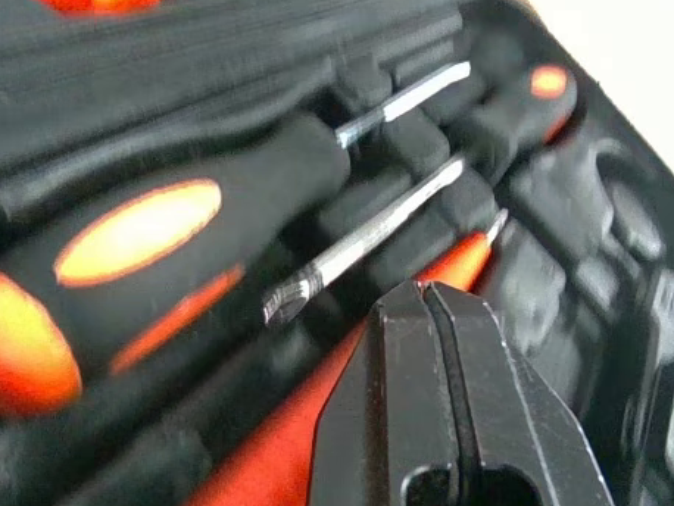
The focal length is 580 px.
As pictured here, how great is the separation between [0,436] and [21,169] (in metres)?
0.036

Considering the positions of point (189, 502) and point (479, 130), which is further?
point (479, 130)

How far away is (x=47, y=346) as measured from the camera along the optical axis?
77 mm

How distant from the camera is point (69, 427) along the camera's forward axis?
83 millimetres

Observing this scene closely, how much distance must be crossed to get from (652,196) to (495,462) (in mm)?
179

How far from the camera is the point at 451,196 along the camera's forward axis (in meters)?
0.140

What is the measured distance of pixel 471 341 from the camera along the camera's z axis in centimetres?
7.1

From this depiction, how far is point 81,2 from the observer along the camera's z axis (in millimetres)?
105

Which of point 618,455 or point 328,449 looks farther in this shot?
point 618,455

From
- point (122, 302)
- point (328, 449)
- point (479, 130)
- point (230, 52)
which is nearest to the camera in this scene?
point (328, 449)

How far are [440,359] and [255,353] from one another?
4.2 cm

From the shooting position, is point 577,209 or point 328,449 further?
point 577,209

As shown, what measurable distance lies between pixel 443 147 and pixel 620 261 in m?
0.079

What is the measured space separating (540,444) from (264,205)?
61 millimetres

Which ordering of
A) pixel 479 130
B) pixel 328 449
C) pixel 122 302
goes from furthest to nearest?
pixel 479 130 → pixel 122 302 → pixel 328 449

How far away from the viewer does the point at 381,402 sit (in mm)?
64

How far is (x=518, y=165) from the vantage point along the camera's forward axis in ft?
0.536

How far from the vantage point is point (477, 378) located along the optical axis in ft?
0.215

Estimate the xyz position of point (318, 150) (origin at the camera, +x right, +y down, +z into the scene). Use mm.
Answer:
(-3, -20, 113)

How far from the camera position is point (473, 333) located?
73mm

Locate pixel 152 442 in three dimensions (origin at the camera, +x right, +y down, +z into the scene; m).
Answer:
(-0.027, 0.028, 0.087)

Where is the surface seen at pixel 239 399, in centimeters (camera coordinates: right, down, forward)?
(-1.6, 2.4, 9.6)

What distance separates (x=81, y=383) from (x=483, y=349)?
0.054 m
